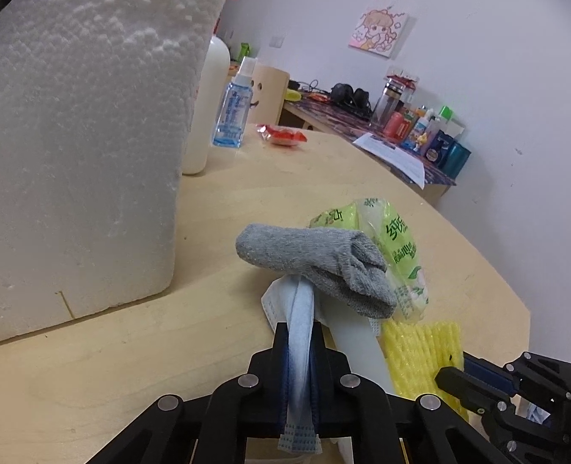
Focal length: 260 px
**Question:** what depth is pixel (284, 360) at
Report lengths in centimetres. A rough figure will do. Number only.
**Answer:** 9

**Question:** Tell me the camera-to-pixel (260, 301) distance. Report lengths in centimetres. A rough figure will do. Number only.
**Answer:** 16

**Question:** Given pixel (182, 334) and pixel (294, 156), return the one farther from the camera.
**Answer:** pixel (294, 156)

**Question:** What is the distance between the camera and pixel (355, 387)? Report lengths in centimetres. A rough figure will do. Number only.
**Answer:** 7

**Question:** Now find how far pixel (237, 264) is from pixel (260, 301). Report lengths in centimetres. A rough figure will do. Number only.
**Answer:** 3

